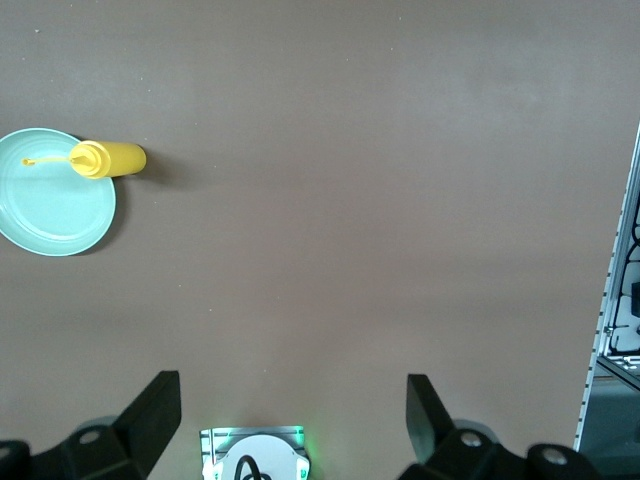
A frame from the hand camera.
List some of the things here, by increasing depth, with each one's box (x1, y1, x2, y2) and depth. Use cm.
yellow squeeze bottle: [69, 140, 146, 179], 46.8 cm
turquoise plate: [0, 128, 116, 256], 61.6 cm

